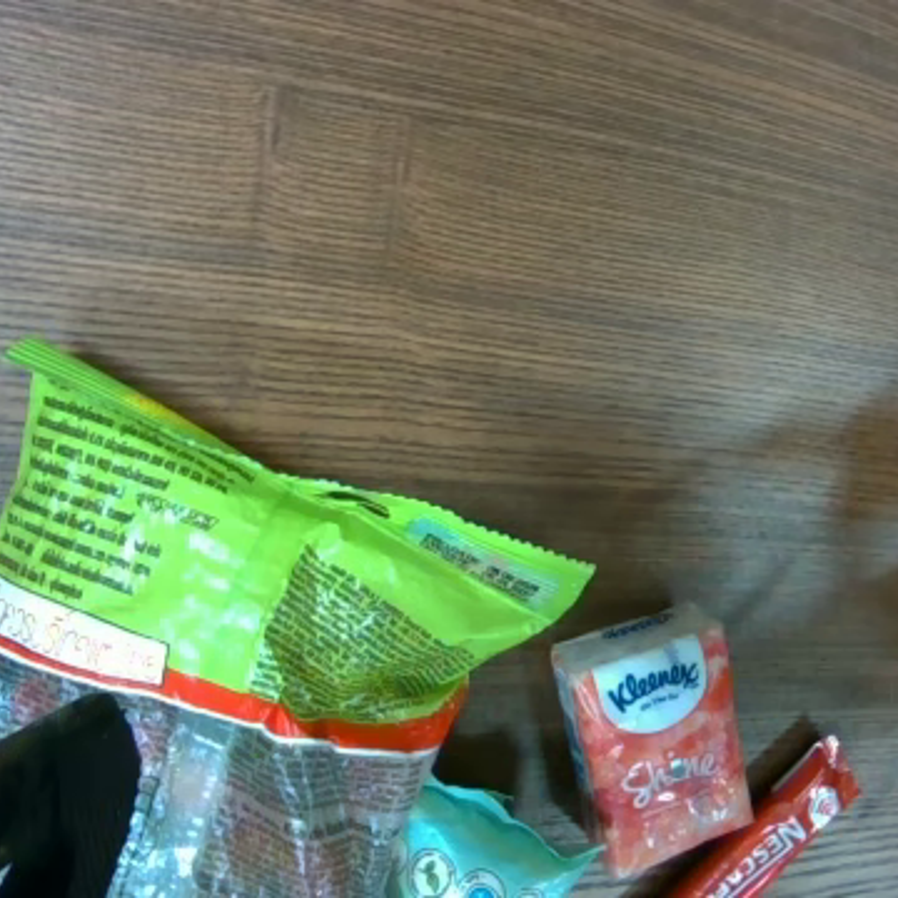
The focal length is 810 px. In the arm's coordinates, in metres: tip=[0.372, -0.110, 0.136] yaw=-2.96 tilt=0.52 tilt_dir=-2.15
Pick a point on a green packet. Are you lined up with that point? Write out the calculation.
Green packet: at (243, 589)
Spot straight below the gripper: (371, 550)
Offset right in the image ≈ -0.030 m
Offset up in the image ≈ -0.007 m
Image right, in the arm's axes = (cos(yaw), sin(yaw)) = (cos(-2.96), sin(-2.96)) = (-0.984, -0.181)
Image up, in the arm's axes = (-sin(yaw), cos(yaw)) = (0.181, -0.984)
Move = offset right × image right + offset up × image up = -0.030 × (-0.984, -0.181) + (-0.007) × (0.181, -0.984) = (0.028, 0.012) m
New position = tip + move = (0.372, -0.110) + (0.028, 0.012) = (0.400, -0.098) m
Length of the move = √(0.028² + 0.012²) = 0.030 m
Lined up (within 0.02 m)? 0.030 ≥ 0.02, so no
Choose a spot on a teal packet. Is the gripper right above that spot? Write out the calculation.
Teal packet: at (475, 856)
Spot straight below the gripper: (371, 550)
Offset right in the image ≈ 0.031 m
Offset up in the image ≈ -0.095 m
Image right, in the arm's axes = (cos(yaw), sin(yaw)) = (cos(-2.96), sin(-2.96)) = (-0.984, -0.181)
Image up, in the arm's axes = (-sin(yaw), cos(yaw)) = (0.181, -0.984)
Move = offset right × image right + offset up × image up = 0.031 × (-0.984, -0.181) + (-0.095) × (0.181, -0.984) = (-0.048, 0.088) m
New position = tip + move = (0.372, -0.110) + (-0.048, 0.088) = (0.324, -0.022) m
Length of the move = √((-0.048)² + 0.088²) = 0.100 m
Lined up (within 0.02 m)? 0.100 ≥ 0.02, so no
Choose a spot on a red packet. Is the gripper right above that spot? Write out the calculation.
Red packet: at (642, 672)
Spot straight below the gripper: (371, 550)
Offset right in the image ≈ 0.082 m
Offset up in the image ≈ -0.046 m
Image right, in the arm's axes = (cos(yaw), sin(yaw)) = (cos(-2.96), sin(-2.96)) = (-0.984, -0.181)
Image up, in the arm's axes = (-sin(yaw), cos(yaw)) = (0.181, -0.984)
Move = offset right × image right + offset up × image up = 0.082 × (-0.984, -0.181) + (-0.046) × (0.181, -0.984) = (-0.089, 0.030) m
New position = tip + move = (0.372, -0.110) + (-0.089, 0.030) = (0.283, -0.080) m
Length of the move = √((-0.089)² + 0.030²) = 0.094 m
Lined up (within 0.02 m)? 0.094 ≥ 0.02, so no
